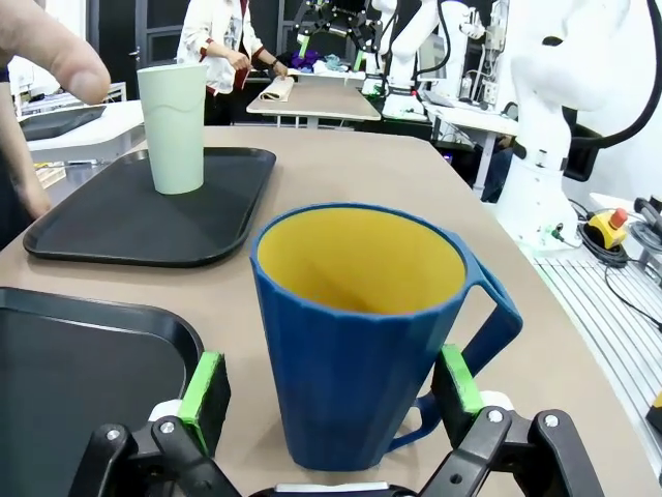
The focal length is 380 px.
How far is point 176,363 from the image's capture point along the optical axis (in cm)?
21.4

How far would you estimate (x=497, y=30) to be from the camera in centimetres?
410.1

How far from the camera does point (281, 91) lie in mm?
1937

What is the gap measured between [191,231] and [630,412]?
0.57 meters

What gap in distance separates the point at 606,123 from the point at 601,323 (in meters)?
2.88

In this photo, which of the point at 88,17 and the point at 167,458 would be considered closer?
the point at 167,458

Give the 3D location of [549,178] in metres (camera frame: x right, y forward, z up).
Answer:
(0.423, 0.628, 0.147)

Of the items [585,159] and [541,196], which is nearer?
[541,196]

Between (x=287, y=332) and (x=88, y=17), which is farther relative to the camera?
(x=88, y=17)

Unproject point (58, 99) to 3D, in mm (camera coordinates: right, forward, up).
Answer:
(-2714, 2799, 1542)

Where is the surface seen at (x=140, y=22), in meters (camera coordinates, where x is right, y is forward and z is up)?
(-2.628, 3.988, 3.204)

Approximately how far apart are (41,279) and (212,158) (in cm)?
34.7

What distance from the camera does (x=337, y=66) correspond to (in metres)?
3.67

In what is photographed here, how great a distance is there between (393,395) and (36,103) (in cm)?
422.4

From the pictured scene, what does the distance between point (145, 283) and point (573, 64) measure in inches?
27.33

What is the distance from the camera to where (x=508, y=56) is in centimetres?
403.8

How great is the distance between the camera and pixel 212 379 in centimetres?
11.7

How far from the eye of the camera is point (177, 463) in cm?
7.7

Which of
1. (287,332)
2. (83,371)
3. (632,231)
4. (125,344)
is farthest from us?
(632,231)

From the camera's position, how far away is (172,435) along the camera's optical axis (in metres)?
0.09

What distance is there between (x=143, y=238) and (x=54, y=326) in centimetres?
13.6

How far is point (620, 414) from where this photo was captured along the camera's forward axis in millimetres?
191

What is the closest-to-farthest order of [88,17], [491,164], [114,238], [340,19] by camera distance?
1. [114,238]
2. [340,19]
3. [491,164]
4. [88,17]
